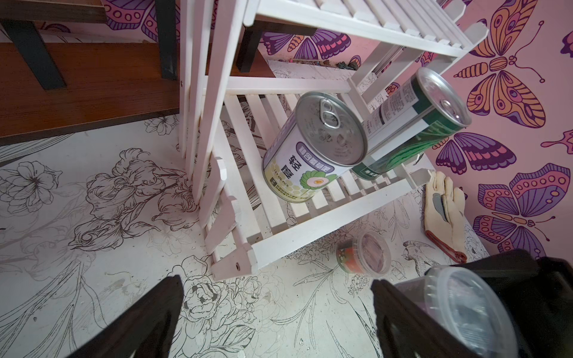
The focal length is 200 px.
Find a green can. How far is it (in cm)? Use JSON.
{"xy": [424, 112], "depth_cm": 19.7}
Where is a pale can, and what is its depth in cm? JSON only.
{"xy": [319, 146], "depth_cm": 16.1}
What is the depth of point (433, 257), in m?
0.471
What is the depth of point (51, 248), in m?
0.227
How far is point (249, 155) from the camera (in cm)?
22.8
